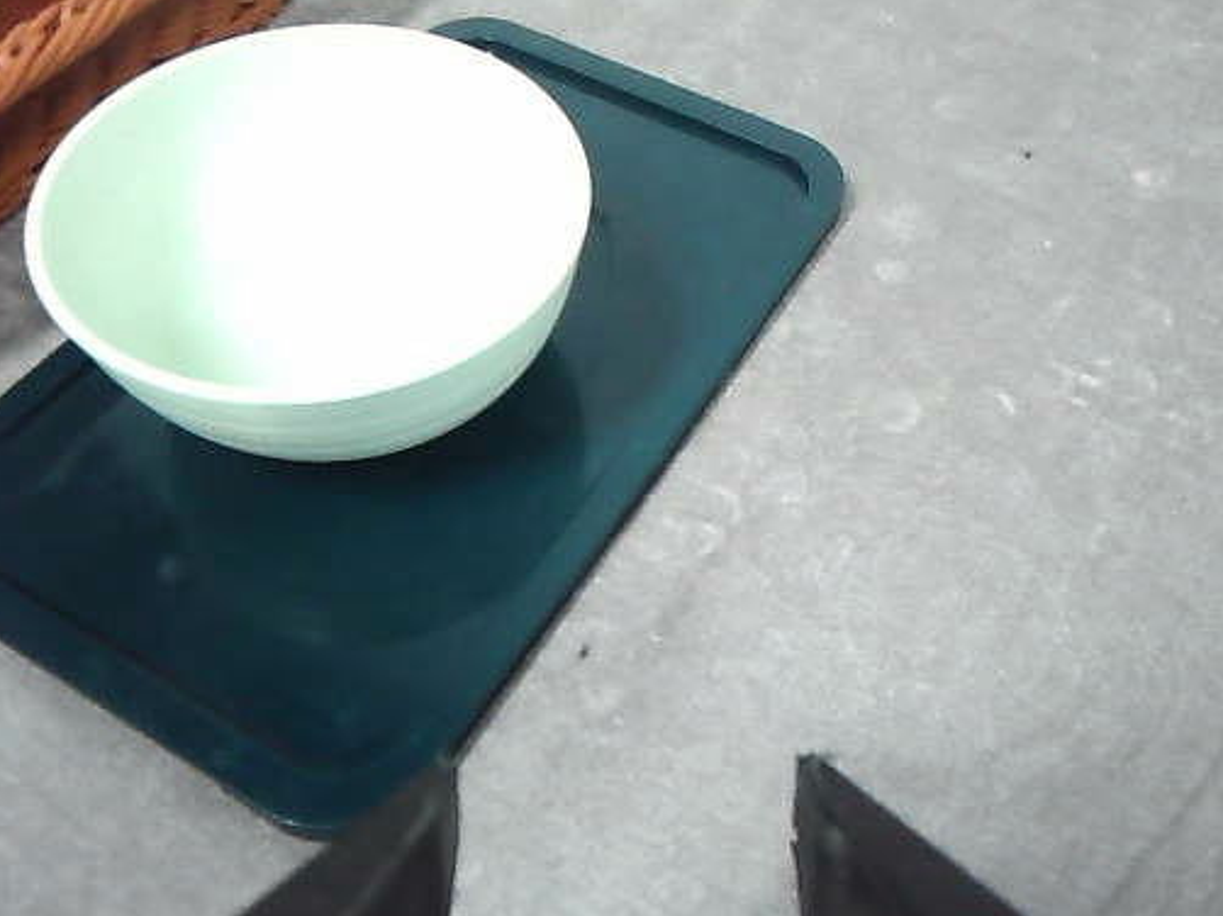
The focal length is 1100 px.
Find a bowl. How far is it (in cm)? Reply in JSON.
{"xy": [308, 235], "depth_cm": 32.2}
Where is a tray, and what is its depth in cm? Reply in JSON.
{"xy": [315, 629], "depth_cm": 27.2}
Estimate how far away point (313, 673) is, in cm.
26.5
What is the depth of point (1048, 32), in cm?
41.5
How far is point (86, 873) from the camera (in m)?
0.242
